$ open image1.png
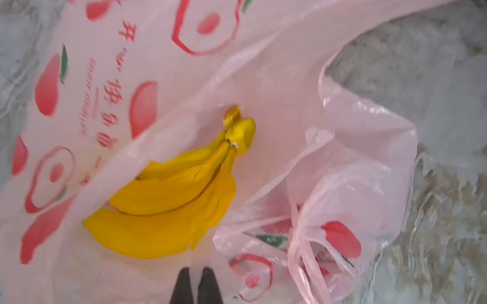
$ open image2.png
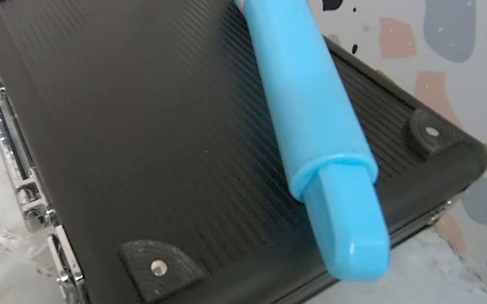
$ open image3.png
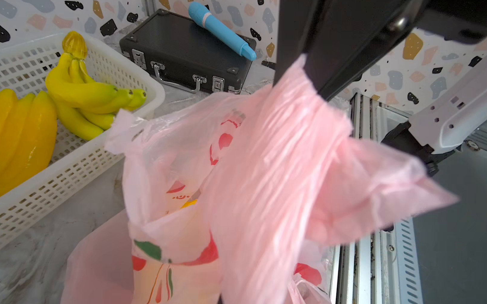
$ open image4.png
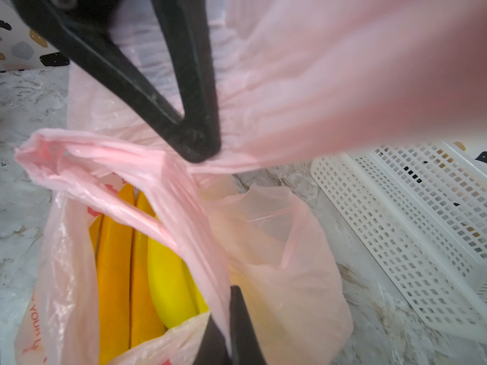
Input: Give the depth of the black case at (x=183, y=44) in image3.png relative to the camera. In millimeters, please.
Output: 505
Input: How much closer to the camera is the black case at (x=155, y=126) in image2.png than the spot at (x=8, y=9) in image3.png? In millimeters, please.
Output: 210
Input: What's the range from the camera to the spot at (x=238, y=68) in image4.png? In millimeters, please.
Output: 63
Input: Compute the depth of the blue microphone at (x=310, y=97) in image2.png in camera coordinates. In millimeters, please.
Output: 175
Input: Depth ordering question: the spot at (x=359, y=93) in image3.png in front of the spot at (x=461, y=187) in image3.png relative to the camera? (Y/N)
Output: N
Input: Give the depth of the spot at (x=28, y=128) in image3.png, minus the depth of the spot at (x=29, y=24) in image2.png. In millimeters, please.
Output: 81
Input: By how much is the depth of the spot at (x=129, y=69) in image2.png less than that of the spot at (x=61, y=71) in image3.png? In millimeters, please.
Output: 128
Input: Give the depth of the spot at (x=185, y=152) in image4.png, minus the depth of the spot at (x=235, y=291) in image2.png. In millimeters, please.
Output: -67
